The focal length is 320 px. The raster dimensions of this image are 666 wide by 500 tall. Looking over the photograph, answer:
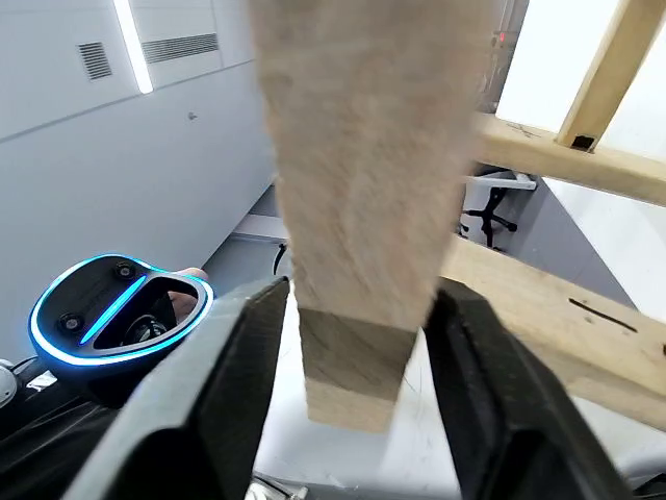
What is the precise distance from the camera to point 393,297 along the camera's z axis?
0.078 m

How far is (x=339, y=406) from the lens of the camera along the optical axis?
0.117 meters

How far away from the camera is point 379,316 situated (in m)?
0.081

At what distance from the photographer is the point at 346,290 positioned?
3.08 inches

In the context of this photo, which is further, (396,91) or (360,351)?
(360,351)

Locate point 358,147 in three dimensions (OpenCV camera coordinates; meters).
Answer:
(0.002, -0.023, 0.062)

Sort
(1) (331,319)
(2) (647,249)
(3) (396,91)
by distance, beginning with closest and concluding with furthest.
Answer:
(3) (396,91), (1) (331,319), (2) (647,249)

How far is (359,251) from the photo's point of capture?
72 mm

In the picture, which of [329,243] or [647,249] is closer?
[329,243]

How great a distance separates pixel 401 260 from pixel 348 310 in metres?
0.020

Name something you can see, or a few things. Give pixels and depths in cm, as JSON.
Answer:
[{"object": "seat board", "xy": [358, 156], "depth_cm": 6.3}]

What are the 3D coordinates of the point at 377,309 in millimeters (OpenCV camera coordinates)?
(8, 11, 80)

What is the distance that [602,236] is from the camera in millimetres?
331

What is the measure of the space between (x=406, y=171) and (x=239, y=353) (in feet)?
0.168

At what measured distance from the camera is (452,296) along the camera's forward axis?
0.253 ft

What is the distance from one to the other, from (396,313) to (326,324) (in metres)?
0.019

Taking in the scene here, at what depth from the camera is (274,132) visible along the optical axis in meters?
0.061
